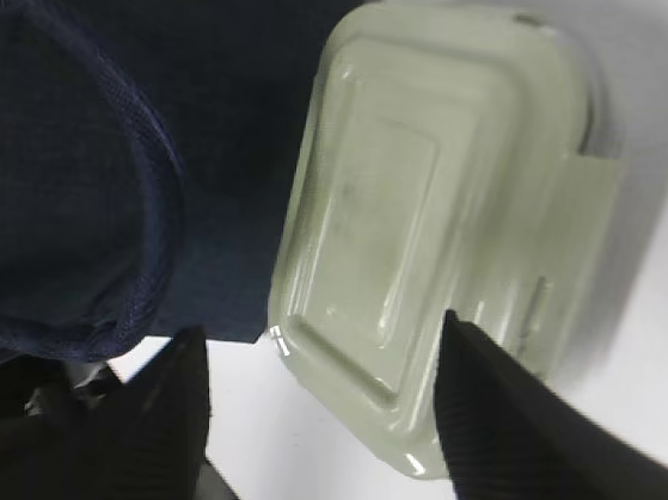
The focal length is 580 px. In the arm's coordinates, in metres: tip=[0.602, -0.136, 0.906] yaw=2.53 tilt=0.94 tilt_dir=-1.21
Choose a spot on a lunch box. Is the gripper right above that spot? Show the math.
Lunch box: pixel (422, 208)
Going straight down, the gripper lands at: (570, 317)
Offset right in the image ≈ -0.016 m
Offset up in the image ≈ 0.035 m
Image right, in the arm's axes = (cos(yaw), sin(yaw)) = (cos(2.53), sin(2.53)) = (-0.819, 0.574)
Image up, in the arm's axes = (-sin(yaw), cos(yaw)) = (-0.574, -0.819)
Move = offset right · image right + offset up · image up = -0.016 · (-0.819, 0.574) + 0.035 · (-0.574, -0.819) = (-0.007, -0.038) m
Goal = tip + move = (0.602, -0.136) + (-0.007, -0.038) = (0.595, -0.174) m
Length of the move = √((-0.007)² + (-0.038)²) = 0.039 m
Lined up (within 0.02 m)? 0.039 ≥ 0.02, so no
